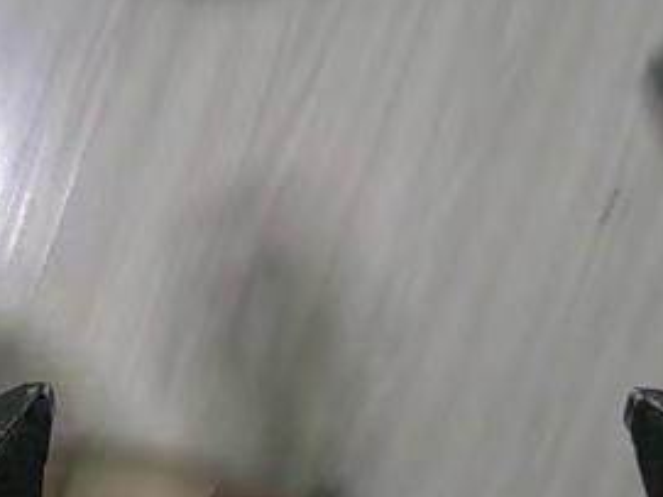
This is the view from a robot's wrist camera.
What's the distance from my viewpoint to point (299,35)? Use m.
0.673 meters
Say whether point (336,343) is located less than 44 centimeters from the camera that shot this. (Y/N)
N
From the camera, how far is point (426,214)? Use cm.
70.6 centimeters
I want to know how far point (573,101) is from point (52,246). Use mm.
380 millimeters
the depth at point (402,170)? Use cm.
70.0 centimeters
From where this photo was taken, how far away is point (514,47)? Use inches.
28.2 inches
